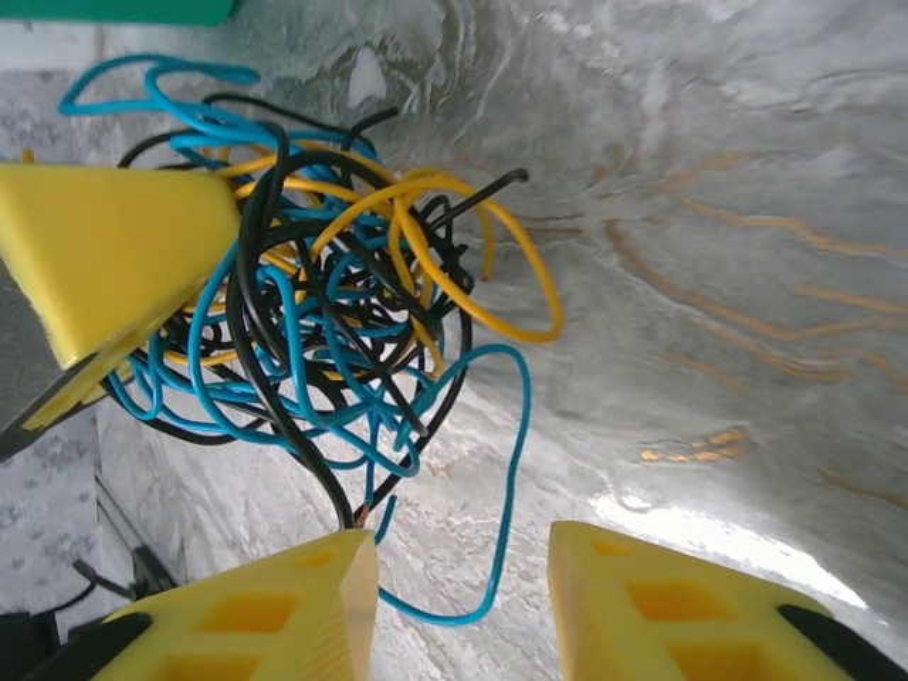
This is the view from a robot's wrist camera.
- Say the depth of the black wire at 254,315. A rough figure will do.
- About 3 inches.
